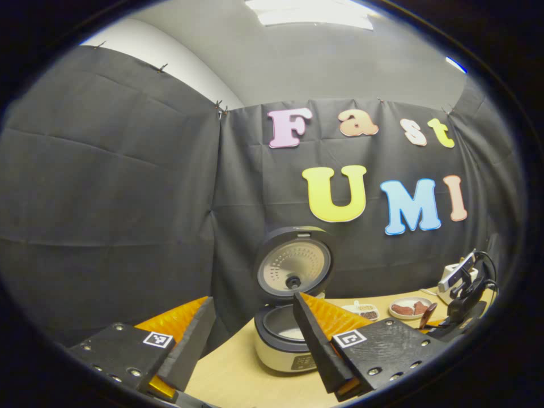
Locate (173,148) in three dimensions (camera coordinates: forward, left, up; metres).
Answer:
(0.843, 0.534, 0.353)

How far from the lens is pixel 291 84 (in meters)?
2.404

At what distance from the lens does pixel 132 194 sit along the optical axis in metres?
0.595

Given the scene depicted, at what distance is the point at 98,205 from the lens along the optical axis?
1.424 feet

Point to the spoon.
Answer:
(428, 316)

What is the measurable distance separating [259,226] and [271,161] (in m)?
0.455

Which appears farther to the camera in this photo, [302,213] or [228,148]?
[228,148]

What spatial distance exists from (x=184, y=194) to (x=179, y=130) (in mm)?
449

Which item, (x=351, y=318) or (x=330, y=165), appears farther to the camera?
(x=330, y=165)

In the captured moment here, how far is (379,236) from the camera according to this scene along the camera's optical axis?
2.706 feet

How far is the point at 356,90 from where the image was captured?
2.173 m

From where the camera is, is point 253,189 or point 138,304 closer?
point 138,304

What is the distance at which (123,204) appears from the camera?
545 mm

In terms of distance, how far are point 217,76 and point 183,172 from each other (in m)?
2.685

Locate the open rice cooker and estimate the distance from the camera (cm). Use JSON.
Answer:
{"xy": [283, 340], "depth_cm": 30.3}

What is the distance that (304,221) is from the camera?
93.7 centimetres

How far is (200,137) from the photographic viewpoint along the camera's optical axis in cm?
106.9

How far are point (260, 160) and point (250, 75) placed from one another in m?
2.456

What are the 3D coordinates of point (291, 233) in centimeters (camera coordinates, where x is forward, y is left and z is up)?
(45.4, -5.1, -8.6)
